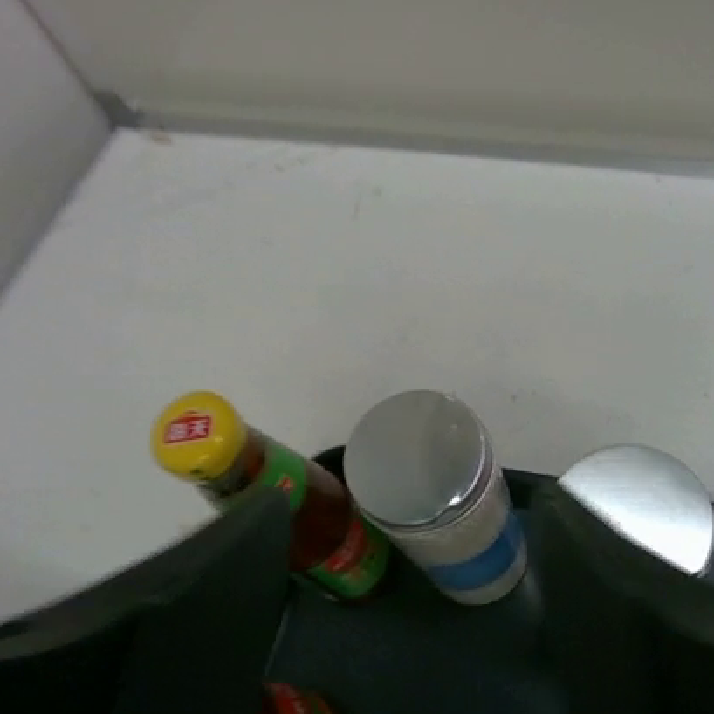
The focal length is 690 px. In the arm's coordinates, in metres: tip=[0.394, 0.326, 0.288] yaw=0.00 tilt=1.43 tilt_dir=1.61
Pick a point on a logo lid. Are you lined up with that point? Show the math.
Logo lid: at (198, 439)
Going straight down, the gripper lands at: (542, 693)
Offset right in the picture ~ -0.095 m
Offset up in the picture ~ 0.058 m
Picture right, in the arm's axes = (cos(yaw), sin(yaw)) = (cos(0.00), sin(0.00)) = (1.000, 0.000)
Picture up, in the arm's axes = (-sin(yaw), cos(yaw)) = (0.000, 1.000)
Move = offset right * picture right + offset up * picture up = -0.095 * (1.000, 0.000) + 0.058 * (0.000, 1.000) = (-0.095, 0.058) m
New position = tip + move = (0.394, 0.326) + (-0.095, 0.058) = (0.299, 0.384) m
Length of the move = sqrt((-0.095)**2 + 0.058**2) = 0.111 m
Lined up (within 0.02 m)? 0.111 >= 0.02, so no
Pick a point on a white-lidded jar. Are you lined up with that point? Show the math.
White-lidded jar: at (423, 473)
Going straight down, the gripper lands at: (542, 693)
Offset right in the picture ~ -0.023 m
Offset up in the picture ~ 0.056 m
Picture right, in the arm's axes = (cos(yaw), sin(yaw)) = (cos(0.00), sin(0.00)) = (1.000, 0.000)
Picture up, in the arm's axes = (-sin(yaw), cos(yaw)) = (0.000, 1.000)
Move = offset right * picture right + offset up * picture up = -0.023 * (1.000, 0.000) + 0.056 * (0.000, 1.000) = (-0.023, 0.056) m
New position = tip + move = (0.394, 0.326) + (-0.023, 0.056) = (0.371, 0.382) m
Length of the move = sqrt((-0.023)**2 + 0.056**2) = 0.061 m
Lined up (within 0.02 m)? 0.061 >= 0.02, so no
